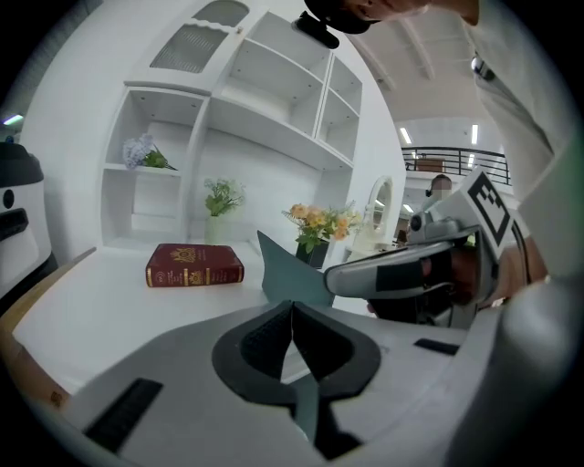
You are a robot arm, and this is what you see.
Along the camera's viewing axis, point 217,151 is twenty-one inches out.
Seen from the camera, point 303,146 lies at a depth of twenty-two inches.
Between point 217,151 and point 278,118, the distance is fifteen inches.
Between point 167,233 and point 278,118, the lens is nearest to point 167,233.
